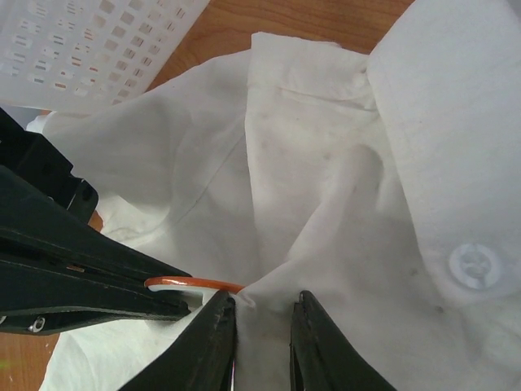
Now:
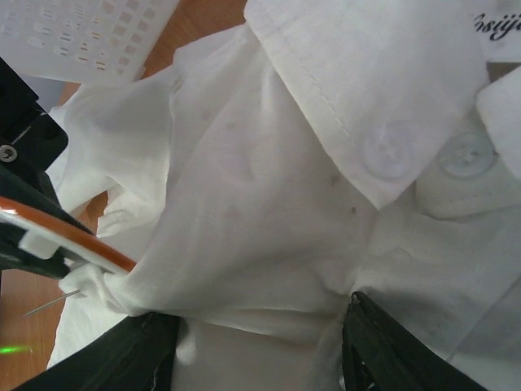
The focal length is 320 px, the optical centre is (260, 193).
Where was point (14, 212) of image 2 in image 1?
moved
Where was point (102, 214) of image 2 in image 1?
hidden
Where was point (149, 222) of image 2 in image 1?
hidden
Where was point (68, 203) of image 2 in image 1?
hidden
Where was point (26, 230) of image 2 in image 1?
moved
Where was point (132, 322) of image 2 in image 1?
on the gripper
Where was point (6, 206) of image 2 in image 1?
moved
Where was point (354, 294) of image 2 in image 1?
on the gripper
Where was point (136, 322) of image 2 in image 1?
on the gripper
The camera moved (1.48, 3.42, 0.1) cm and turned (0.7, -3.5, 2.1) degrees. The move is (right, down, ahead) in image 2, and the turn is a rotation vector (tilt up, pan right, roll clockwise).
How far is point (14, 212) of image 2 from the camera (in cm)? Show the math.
Match in image 1: it moved, so can't triangulate
Depth by eye ≈ 6.8 cm
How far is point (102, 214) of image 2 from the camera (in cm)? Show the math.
Match in image 1: hidden, so can't triangulate
Depth by eye ≈ 26.1 cm
